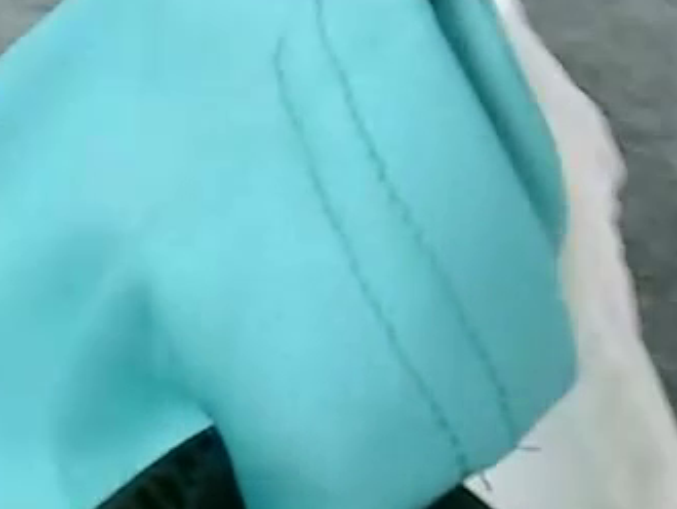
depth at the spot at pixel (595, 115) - 23.0cm.
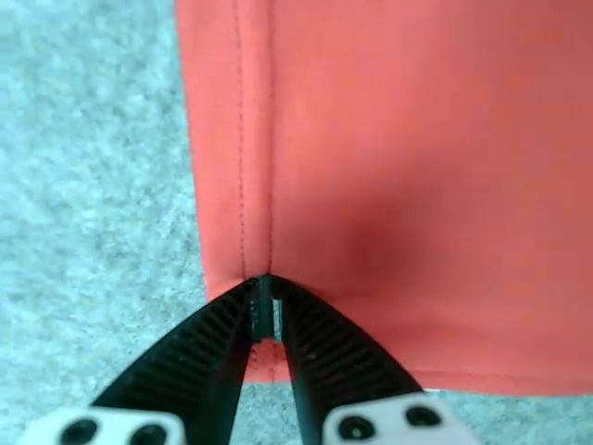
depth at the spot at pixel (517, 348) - 13.2cm.
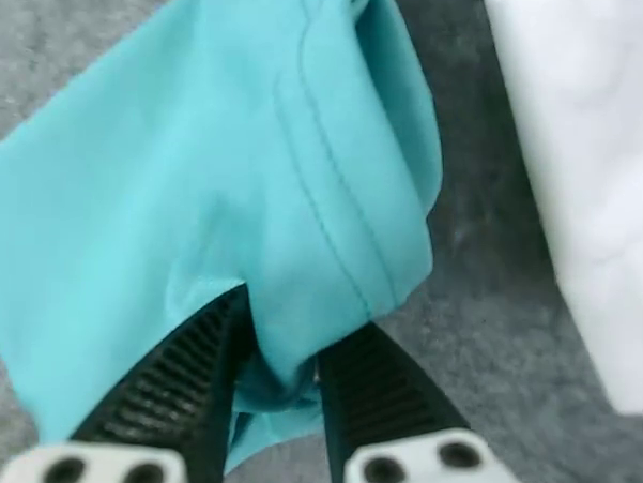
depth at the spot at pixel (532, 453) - 14.6cm.
